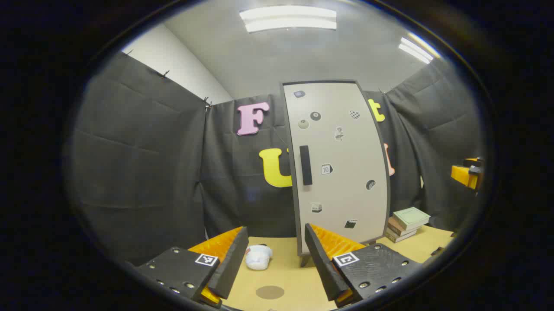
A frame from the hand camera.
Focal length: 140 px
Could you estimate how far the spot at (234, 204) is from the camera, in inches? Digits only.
41.2
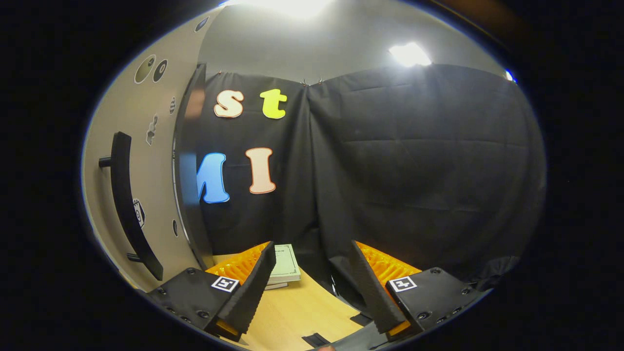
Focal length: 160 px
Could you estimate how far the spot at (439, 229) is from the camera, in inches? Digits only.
21.0
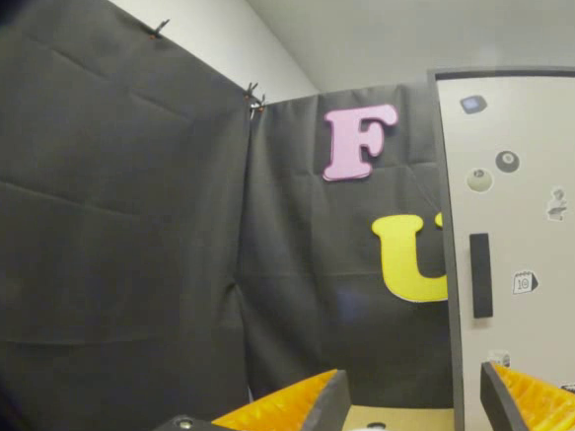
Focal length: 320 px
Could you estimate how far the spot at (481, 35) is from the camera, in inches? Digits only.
79.6
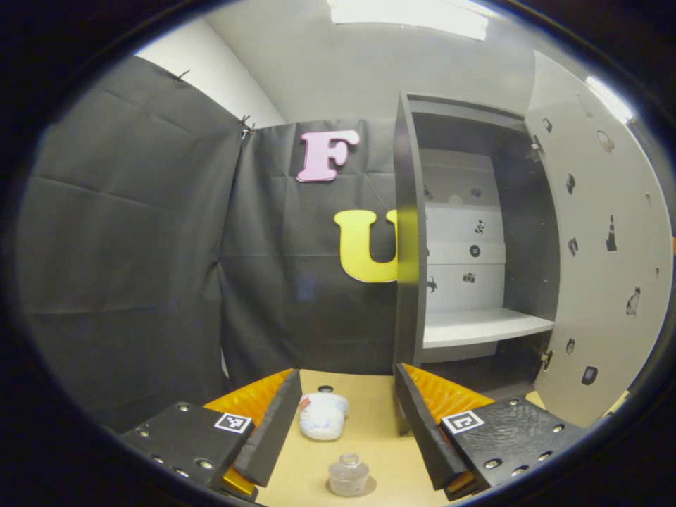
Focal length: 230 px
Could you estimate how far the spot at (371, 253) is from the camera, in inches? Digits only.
37.9
